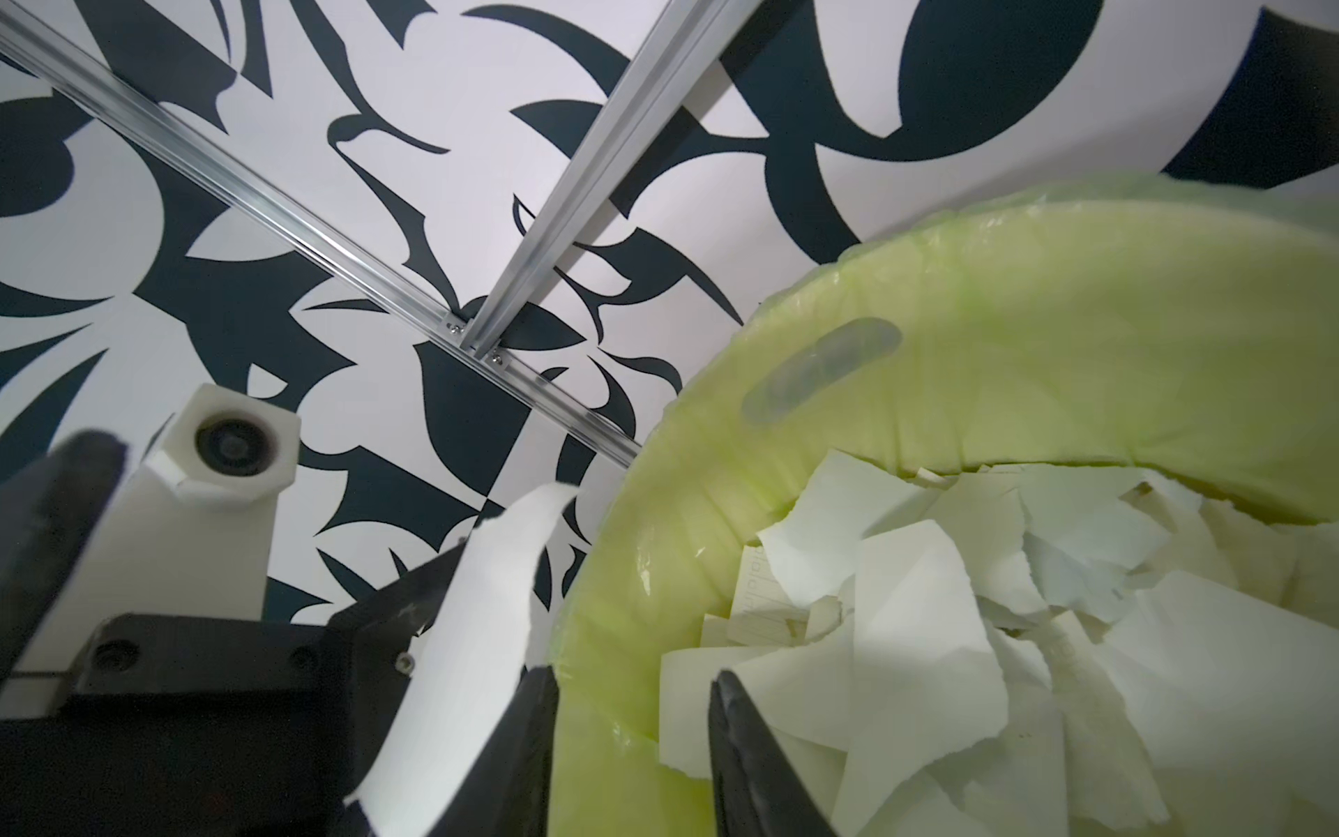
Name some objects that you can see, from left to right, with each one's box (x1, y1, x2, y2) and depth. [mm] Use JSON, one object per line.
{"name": "green trash bin", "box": [550, 177, 1339, 837], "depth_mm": 132}
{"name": "white paper piece", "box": [658, 646, 776, 778], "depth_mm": 239}
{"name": "white paper piece", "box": [699, 614, 732, 648], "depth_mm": 262}
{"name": "white paper piece", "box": [727, 546, 808, 646], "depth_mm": 262}
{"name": "white paper piece", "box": [732, 621, 854, 751], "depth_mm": 219}
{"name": "white paper piece", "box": [759, 450, 933, 608], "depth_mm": 252}
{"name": "white paper piece", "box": [771, 728, 845, 817], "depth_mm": 199}
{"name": "white paper piece", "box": [804, 596, 842, 643], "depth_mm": 241}
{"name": "white paper piece", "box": [832, 521, 1008, 837], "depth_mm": 189}
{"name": "white paper piece", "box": [925, 474, 1047, 616], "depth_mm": 218}
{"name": "white paper piece", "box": [928, 628, 1068, 837], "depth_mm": 156}
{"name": "white paper piece", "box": [1020, 465, 1171, 570], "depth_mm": 188}
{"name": "white paper piece", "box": [1024, 612, 1170, 830], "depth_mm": 139}
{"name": "white paper piece", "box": [1024, 533, 1133, 623], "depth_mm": 169}

